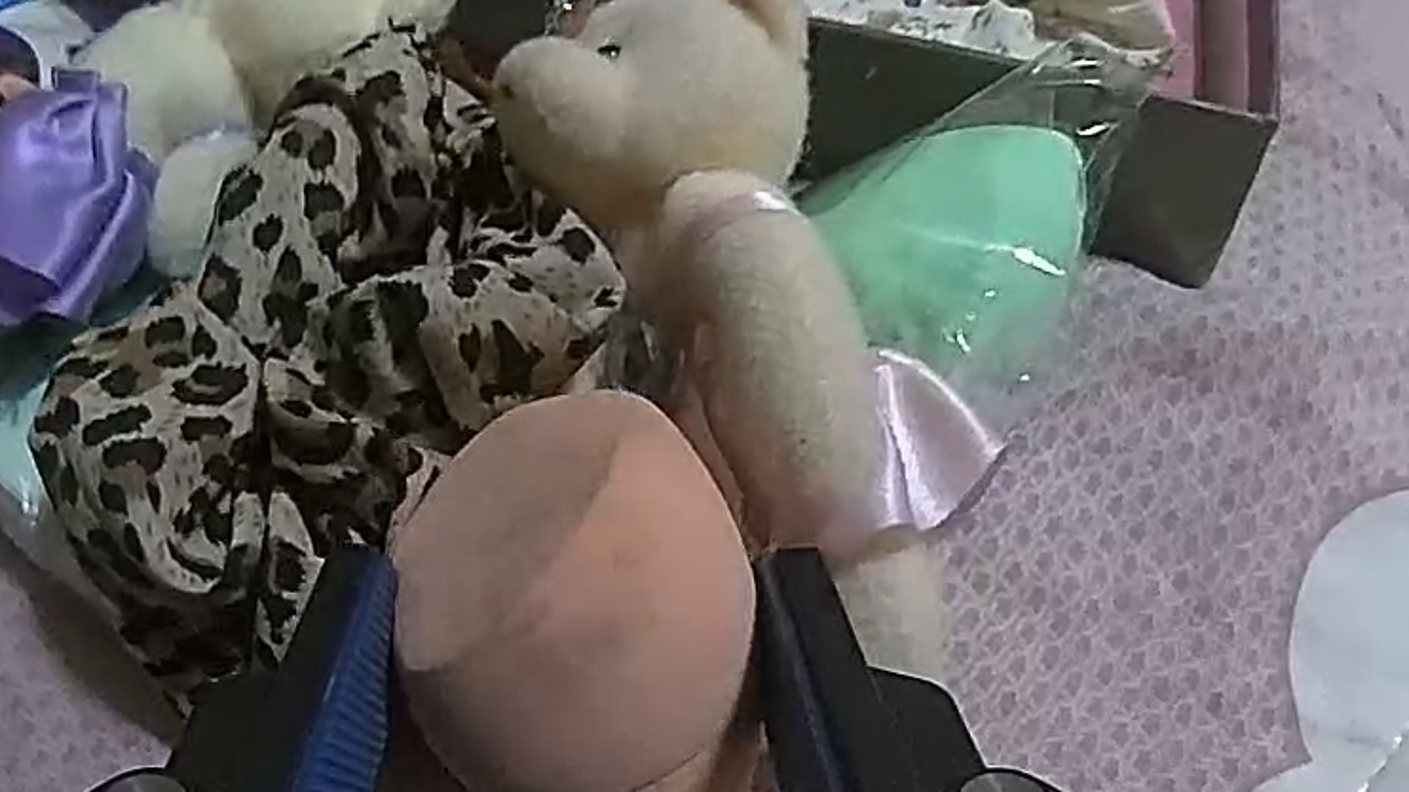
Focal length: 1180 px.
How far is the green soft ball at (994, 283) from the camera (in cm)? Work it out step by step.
True size ≈ 3.6 cm
Endpoints: (920, 136), (1034, 363)
Size in the image = √((1034 − 920)² + (363 − 136)²) = 254 px
Depth = focal length × true size / size in the image = 1180 × 3.6 / 254 = 16.7 cm
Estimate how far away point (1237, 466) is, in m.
0.166
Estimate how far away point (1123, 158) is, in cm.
18.1
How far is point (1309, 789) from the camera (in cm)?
13.4
